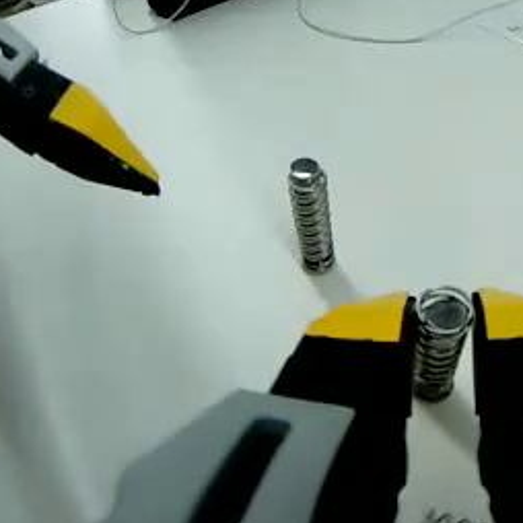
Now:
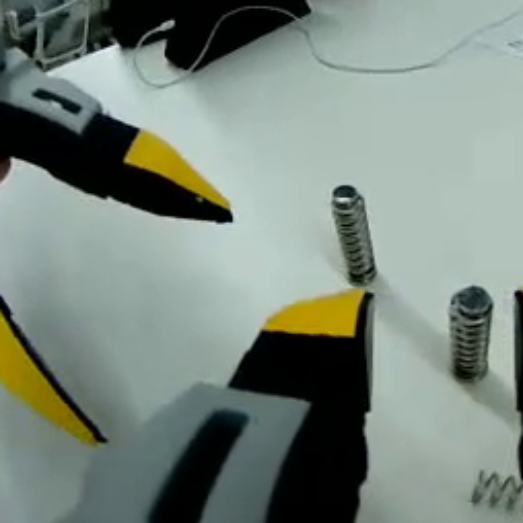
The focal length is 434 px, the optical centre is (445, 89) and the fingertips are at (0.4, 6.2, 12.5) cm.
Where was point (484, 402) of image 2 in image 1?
[443, 426]
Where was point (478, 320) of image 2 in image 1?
[452, 338]
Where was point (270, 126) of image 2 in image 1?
[242, 86]
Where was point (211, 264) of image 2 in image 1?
[150, 240]
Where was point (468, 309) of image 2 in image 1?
[442, 328]
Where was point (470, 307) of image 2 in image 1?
[444, 325]
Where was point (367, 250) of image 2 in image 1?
[326, 234]
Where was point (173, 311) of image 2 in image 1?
[107, 288]
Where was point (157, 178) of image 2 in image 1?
[82, 138]
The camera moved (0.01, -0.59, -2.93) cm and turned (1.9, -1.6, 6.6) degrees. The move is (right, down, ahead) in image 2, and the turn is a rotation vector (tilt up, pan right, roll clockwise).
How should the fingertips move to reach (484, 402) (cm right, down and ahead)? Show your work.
Match in image 1: (443, 426)
Lens distortion: too large to triangulate
Estimated depth ≈ 14.6 cm
Right of the camera ≈ 1.6 cm
Down from the camera ≈ 13.1 cm
Offset = (right, down, depth) − fingertips = (1.6, 13.1, 14.6) − (0.4, 6.2, 12.5) = (1.2, 6.9, 2.1) cm
Between the fingers? no
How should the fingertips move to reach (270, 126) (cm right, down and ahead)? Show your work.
Match in image 1: (242, 86)
Lens distortion: too large to triangulate
Estimated depth ≈ 34.4 cm
Right of the camera ≈ -14.8 cm
Down from the camera ≈ 3.2 cm
Offset = (right, down, depth) − fingertips = (-14.8, 3.2, 34.4) − (0.4, 6.2, 12.5) = (-15.2, -3.0, 21.9) cm
Between the fingers? no
